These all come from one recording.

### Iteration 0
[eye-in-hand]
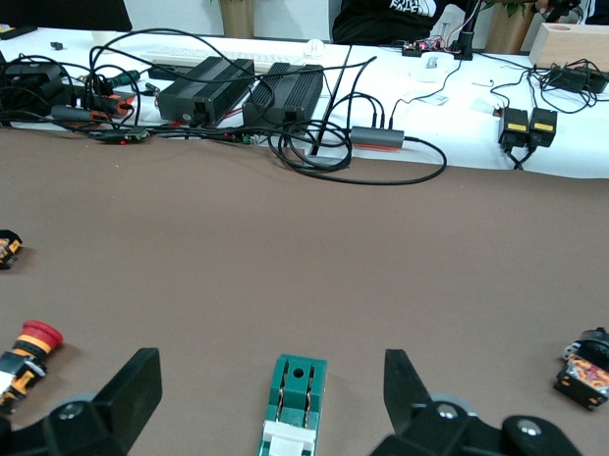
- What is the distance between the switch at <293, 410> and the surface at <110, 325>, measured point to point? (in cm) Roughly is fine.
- 22 cm

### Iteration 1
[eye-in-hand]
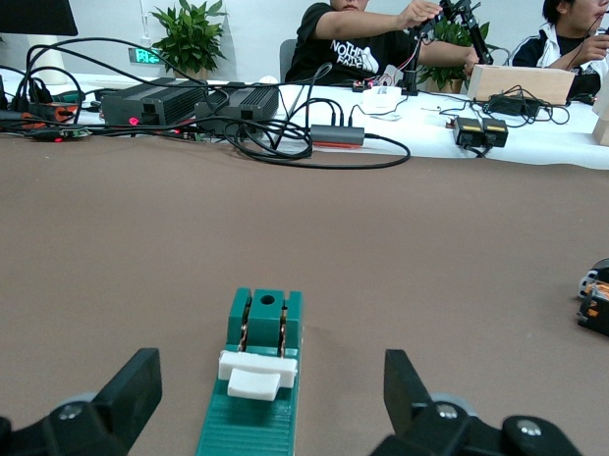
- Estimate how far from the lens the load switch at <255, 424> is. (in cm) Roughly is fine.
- 18 cm
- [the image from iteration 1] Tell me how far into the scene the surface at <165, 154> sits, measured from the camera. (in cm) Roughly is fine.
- 58 cm
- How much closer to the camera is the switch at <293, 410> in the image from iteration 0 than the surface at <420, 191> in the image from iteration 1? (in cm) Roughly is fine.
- 20 cm

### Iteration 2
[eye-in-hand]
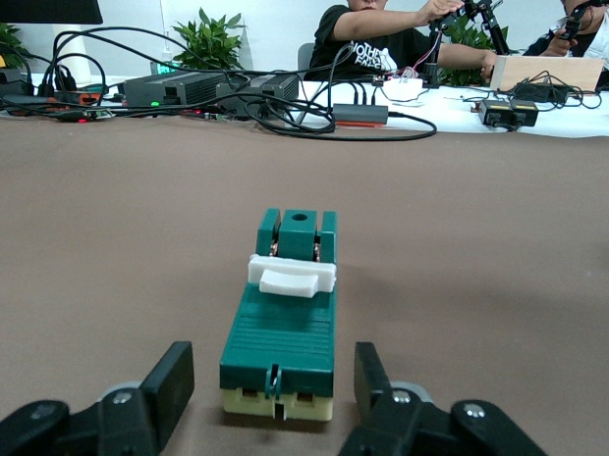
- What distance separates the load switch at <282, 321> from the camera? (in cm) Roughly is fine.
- 16 cm
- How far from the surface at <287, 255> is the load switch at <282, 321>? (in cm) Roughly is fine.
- 4 cm
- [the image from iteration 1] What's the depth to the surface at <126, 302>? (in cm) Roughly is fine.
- 29 cm

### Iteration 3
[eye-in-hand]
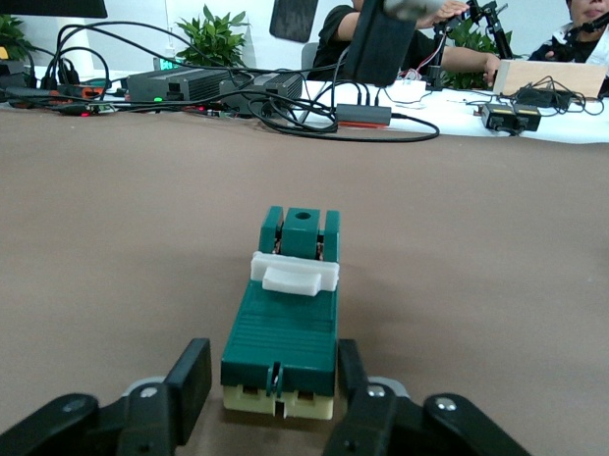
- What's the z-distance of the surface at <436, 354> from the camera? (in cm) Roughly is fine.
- 18 cm
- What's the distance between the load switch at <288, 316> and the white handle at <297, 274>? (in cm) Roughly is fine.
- 2 cm
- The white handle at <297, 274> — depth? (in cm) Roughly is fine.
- 16 cm
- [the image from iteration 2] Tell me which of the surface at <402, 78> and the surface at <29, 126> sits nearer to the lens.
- the surface at <29, 126>

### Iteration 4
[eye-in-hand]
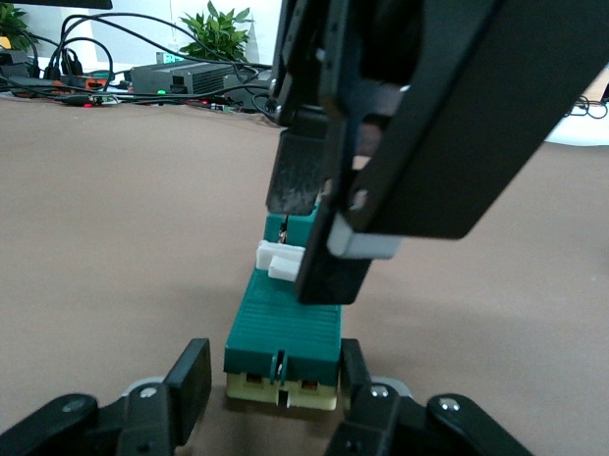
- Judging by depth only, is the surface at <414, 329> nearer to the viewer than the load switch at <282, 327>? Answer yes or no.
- no

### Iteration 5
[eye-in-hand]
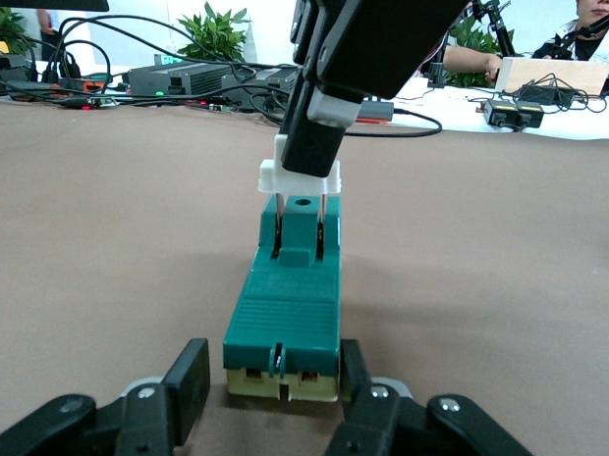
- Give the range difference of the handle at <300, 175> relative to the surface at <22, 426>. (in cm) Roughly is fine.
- 8 cm
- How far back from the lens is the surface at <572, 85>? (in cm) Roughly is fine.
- 103 cm
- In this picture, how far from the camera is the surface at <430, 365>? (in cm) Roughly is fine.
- 17 cm
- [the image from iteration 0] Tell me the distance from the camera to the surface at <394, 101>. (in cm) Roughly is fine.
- 85 cm
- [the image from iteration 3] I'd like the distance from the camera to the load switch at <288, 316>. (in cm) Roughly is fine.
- 16 cm
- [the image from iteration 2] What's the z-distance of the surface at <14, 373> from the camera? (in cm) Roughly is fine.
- 17 cm
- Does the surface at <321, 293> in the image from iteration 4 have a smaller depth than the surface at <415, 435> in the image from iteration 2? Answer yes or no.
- no
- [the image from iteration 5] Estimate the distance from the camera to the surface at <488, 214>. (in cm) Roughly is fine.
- 32 cm
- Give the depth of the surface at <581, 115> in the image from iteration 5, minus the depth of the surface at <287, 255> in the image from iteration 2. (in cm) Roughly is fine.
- 63 cm
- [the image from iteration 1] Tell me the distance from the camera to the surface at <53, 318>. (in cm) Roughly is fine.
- 27 cm
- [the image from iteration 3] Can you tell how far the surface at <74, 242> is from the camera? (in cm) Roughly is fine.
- 27 cm
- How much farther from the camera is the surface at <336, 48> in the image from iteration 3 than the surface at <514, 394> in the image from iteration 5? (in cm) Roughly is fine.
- 143 cm
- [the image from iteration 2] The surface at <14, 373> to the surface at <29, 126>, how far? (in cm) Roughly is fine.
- 56 cm
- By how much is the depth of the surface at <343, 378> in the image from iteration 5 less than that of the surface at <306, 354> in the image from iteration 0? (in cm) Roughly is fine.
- 23 cm
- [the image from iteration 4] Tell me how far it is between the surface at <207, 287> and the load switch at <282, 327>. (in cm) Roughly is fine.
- 8 cm
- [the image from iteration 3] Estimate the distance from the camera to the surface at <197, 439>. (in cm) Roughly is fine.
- 14 cm
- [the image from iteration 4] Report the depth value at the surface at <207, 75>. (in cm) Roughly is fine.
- 72 cm
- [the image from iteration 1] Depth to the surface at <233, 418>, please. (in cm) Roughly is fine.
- 18 cm
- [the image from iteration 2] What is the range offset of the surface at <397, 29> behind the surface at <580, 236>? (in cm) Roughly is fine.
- 106 cm
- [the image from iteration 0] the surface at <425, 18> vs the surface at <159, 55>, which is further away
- the surface at <425, 18>
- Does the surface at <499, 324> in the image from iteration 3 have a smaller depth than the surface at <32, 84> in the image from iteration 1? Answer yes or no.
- yes
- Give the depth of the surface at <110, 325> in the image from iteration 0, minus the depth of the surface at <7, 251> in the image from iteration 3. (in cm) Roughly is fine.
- 15 cm
